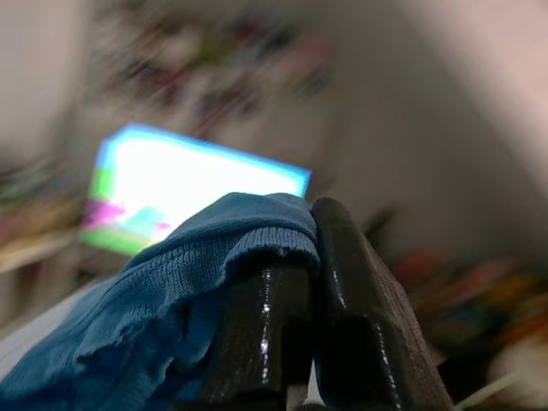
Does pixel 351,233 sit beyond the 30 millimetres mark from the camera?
yes
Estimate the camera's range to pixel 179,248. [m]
about 0.075 metres
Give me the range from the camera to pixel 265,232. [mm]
about 68 millimetres
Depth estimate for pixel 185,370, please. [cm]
about 8.4 centimetres
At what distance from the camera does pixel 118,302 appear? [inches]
about 3.1 inches
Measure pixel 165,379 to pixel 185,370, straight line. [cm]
about 0.6 centimetres
